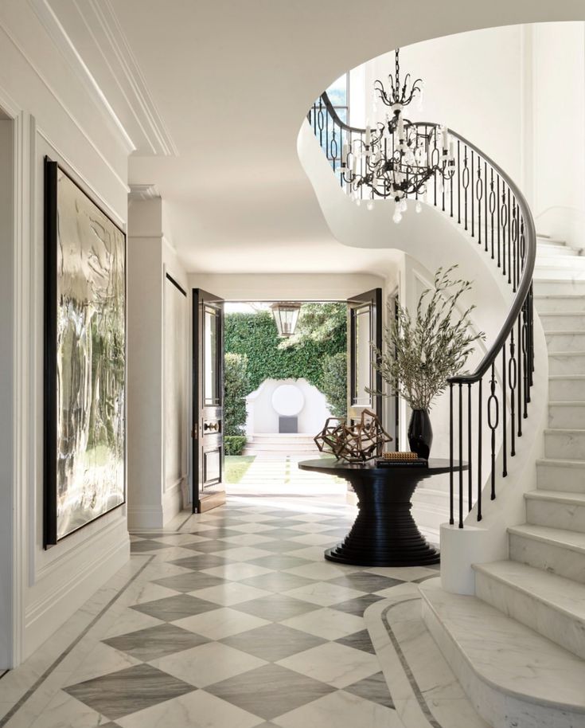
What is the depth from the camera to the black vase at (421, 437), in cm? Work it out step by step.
Edge pixels: (424, 409), (418, 457)
Actual size across the line of sight ≈ 36.2 cm
Apparent size = √((424 − 418)² + (457 − 409)²) = 48 px
Focal length ≈ 750 px
Distance from the camera = focal length × actual size / apparent size = 750 × 36.2 / 48 = 565.6 cm
